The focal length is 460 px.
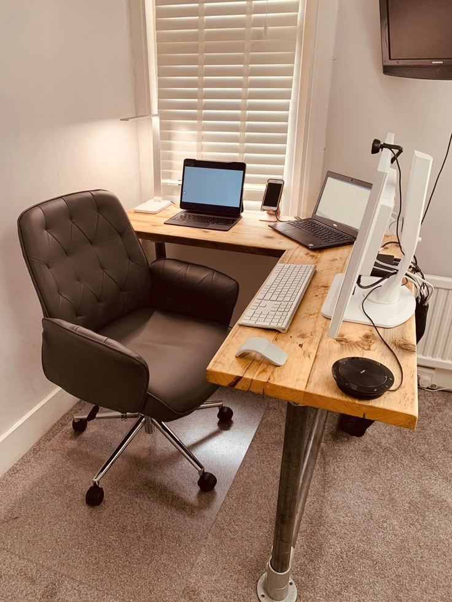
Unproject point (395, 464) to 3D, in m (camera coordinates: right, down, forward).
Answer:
(0.69, 0.66, 1.87)

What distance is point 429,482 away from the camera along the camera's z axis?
179 centimetres

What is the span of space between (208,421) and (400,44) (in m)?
1.71

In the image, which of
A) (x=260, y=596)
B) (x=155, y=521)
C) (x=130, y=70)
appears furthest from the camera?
(x=130, y=70)

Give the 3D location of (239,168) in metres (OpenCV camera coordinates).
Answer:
(0.06, -0.62, 2.16)

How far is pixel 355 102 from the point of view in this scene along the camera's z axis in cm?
201

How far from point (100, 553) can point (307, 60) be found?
83.6 inches

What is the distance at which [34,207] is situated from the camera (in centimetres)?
154

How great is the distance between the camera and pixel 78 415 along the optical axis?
6.57 feet

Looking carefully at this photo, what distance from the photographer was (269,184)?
2.18 m

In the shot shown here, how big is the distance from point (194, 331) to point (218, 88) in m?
1.23

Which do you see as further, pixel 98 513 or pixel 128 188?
pixel 128 188

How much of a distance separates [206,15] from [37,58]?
843 millimetres

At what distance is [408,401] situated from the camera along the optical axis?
0.98 metres

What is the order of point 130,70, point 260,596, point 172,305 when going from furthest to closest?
point 130,70 > point 172,305 > point 260,596

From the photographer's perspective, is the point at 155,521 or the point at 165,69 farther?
the point at 165,69

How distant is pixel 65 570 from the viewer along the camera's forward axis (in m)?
1.44

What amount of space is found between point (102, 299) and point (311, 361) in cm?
95

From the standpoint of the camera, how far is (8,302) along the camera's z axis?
173cm

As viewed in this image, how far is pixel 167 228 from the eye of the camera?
2074 millimetres

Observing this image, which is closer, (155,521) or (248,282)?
(155,521)

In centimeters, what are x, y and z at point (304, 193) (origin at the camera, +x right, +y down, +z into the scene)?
(38, -52, 223)

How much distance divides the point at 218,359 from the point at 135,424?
2.87ft
